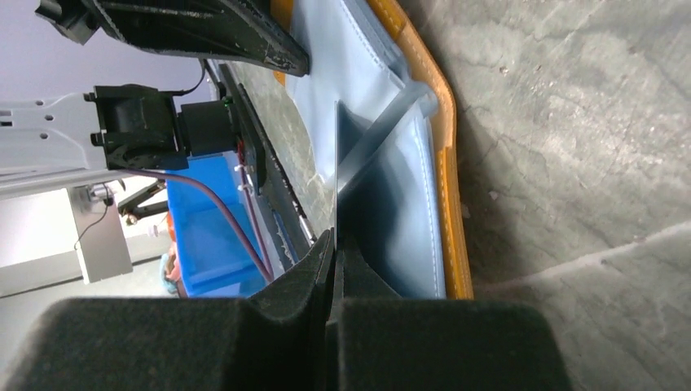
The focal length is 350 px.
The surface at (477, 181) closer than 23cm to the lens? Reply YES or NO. YES
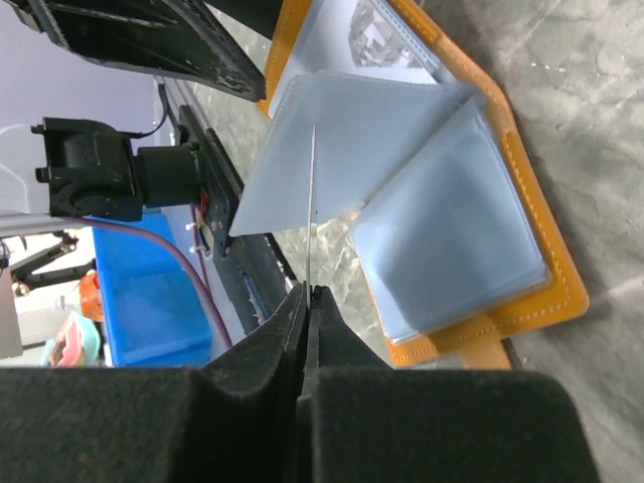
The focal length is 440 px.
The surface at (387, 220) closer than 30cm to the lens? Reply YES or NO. YES
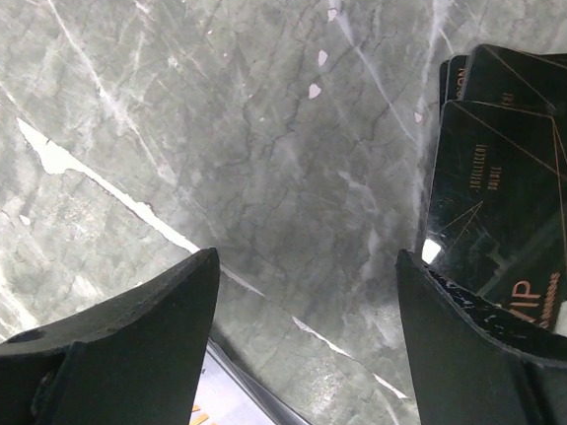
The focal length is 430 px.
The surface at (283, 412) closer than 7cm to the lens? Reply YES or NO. NO
